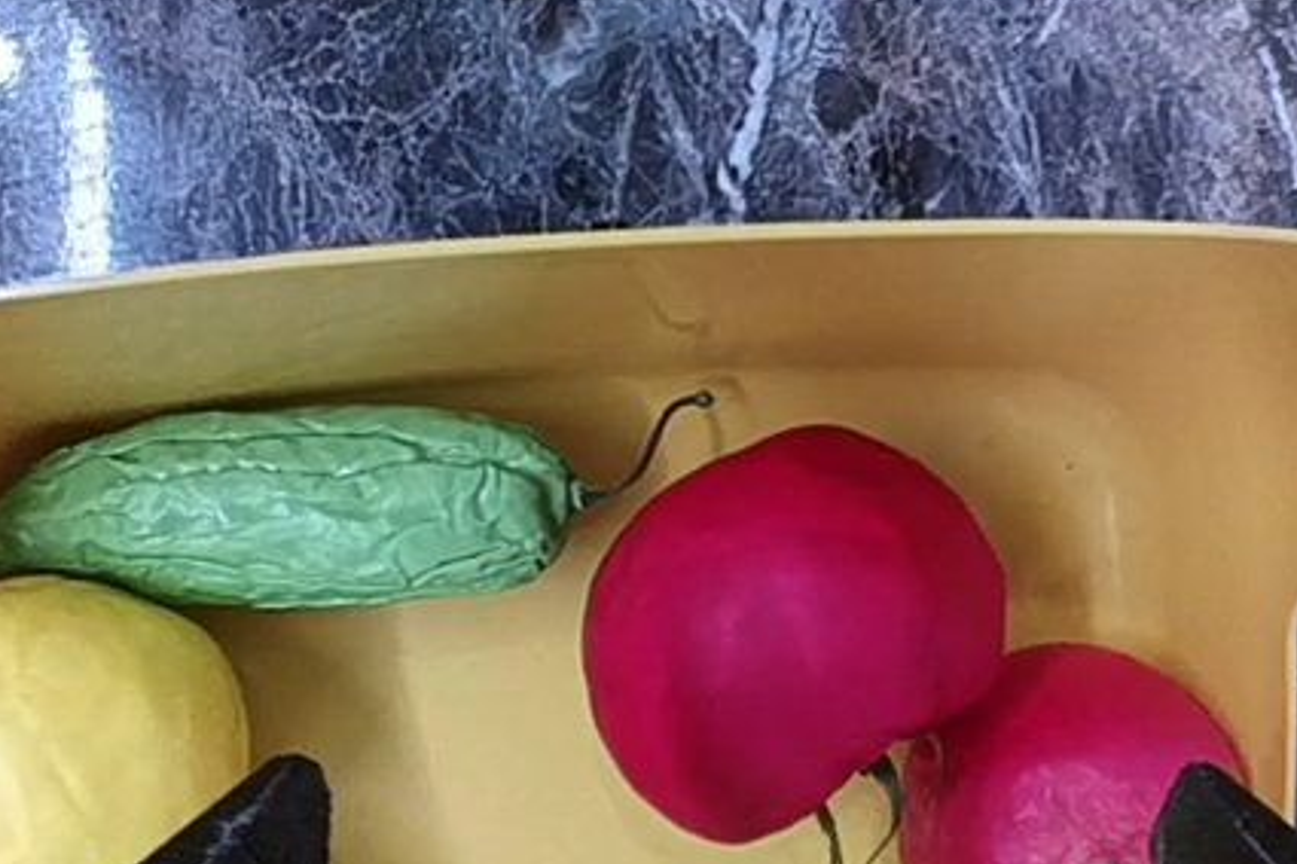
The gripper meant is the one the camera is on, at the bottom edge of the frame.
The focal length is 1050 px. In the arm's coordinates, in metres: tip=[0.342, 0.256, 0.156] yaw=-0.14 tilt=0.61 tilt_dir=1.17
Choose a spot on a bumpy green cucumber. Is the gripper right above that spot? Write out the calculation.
Bumpy green cucumber: pixel (318, 505)
Where the gripper would land: (673, 685)
Error right in the picture ≈ -0.063 m
Error up in the picture ≈ 0.026 m
Picture right, in the arm's axes = (cos(yaw), sin(yaw)) = (cos(-0.14), sin(-0.14)) = (0.990, -0.140)
Picture up, in the arm's axes = (-sin(yaw), cos(yaw)) = (0.140, 0.990)
Move = error right * picture right + error up * picture up = -0.063 * (0.990, -0.140) + 0.026 * (0.140, 0.990) = (-0.059, 0.035) m
New position = tip + move = (0.342, 0.256) + (-0.059, 0.035) = (0.283, 0.291) m
Distance to move = sqrt((-0.059)^2 + 0.035^2) = 0.069 m
Lined up (within 0.02 m)? 0.069 >= 0.02, so no
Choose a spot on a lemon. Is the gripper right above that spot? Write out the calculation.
Lemon: pixel (74, 718)
Where the gripper would land: (673, 685)
Error right in the picture ≈ -0.105 m
Error up in the picture ≈ -0.012 m
Picture right, in the arm's axes = (cos(yaw), sin(yaw)) = (cos(-0.14), sin(-0.14)) = (0.990, -0.140)
Picture up, in the arm's axes = (-sin(yaw), cos(yaw)) = (0.140, 0.990)
Move = error right * picture right + error up * picture up = -0.105 * (0.990, -0.140) + (-0.012) * (0.140, 0.990) = (-0.106, 0.003) m
New position = tip + move = (0.342, 0.256) + (-0.106, 0.003) = (0.236, 0.259) m
Distance to move = sqrt((-0.106)^2 + 0.003^2) = 0.106 m
Lined up (within 0.02 m)? 0.106 >= 0.02, so no
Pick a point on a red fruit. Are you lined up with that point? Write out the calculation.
Red fruit: pixel (1036, 795)
Where the gripper would land: (673, 685)
Error right in the picture ≈ 0.068 m
Error up in the picture ≈ -0.029 m
Picture right, in the arm's axes = (cos(yaw), sin(yaw)) = (cos(-0.14), sin(-0.14)) = (0.990, -0.140)
Picture up, in the arm's axes = (-sin(yaw), cos(yaw)) = (0.140, 0.990)
Move = error right * picture right + error up * picture up = 0.068 * (0.990, -0.140) + (-0.029) * (0.140, 0.990) = (0.063, -0.038) m
New position = tip + move = (0.342, 0.256) + (0.063, -0.038) = (0.405, 0.218) m
Distance to move = sqrt(0.063^2 + (-0.038)^2) = 0.074 m
Lined up (within 0.02 m)? 0.074 >= 0.02, so no
